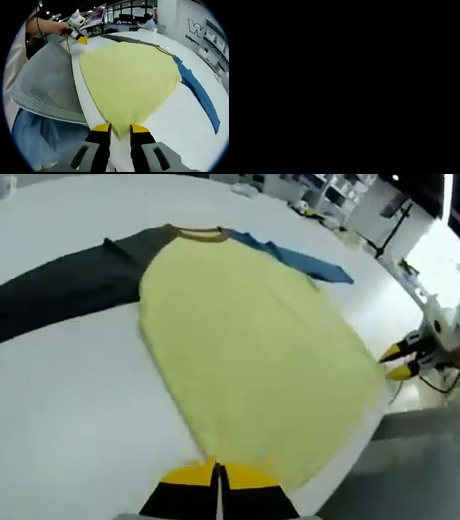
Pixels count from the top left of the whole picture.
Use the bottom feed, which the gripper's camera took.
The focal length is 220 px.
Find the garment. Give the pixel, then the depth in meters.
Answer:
(248,358), 0.240 meters

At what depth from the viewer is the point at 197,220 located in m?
0.453

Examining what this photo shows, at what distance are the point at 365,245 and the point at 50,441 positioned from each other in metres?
2.147

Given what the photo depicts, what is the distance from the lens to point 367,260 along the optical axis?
1.215 metres

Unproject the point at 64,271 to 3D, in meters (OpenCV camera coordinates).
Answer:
(-0.210, -0.101, 0.217)

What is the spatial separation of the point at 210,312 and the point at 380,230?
223.48 inches

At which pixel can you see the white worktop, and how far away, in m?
(37,416), 0.121 m

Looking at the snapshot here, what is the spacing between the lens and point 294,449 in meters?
0.192

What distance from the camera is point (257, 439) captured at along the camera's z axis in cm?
18.6

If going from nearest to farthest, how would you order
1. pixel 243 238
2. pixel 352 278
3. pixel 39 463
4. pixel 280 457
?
pixel 39 463 → pixel 280 457 → pixel 243 238 → pixel 352 278

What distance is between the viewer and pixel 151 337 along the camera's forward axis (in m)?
0.209

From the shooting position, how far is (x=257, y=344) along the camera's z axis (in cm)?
26.1

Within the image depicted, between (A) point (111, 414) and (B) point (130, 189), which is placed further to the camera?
(B) point (130, 189)

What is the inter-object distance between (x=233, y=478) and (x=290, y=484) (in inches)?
4.70

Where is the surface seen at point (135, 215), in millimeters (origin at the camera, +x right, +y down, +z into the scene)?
(-191, -276, 379)

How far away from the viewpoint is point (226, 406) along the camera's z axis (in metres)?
0.195

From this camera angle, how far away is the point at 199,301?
0.268 meters

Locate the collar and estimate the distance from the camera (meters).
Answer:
[199, 232], 0.399 meters

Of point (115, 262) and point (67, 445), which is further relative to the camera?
point (115, 262)

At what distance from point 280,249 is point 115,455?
528 millimetres
